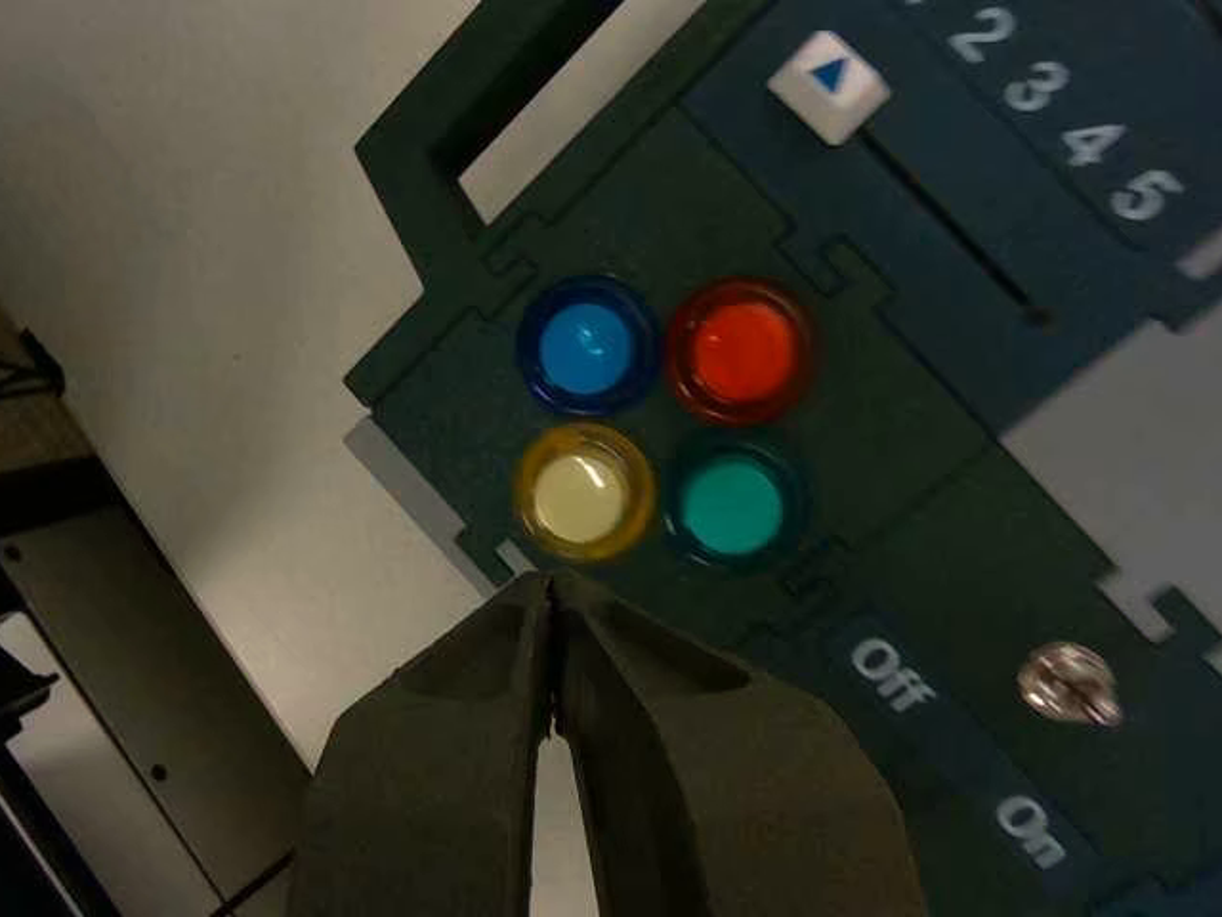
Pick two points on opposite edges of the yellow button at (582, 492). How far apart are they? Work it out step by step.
Actual span ≈ 3.3 cm
Endpoints: (514, 492), (655, 492)
Span in the image = 655 - 514 = 141 px
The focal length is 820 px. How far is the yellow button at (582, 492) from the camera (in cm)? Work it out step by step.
Distance from the camera = focal length × actual span / span in the image = 820 × 3.3 / 141 = 19.2 cm
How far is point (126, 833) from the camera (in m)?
0.43
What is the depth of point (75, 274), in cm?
30.5
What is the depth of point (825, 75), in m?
0.16
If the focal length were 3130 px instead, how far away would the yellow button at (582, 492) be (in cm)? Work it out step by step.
Distance from the camera = focal length × actual span / span in the image = 3130 × 3.3 / 141 = 73.3 cm
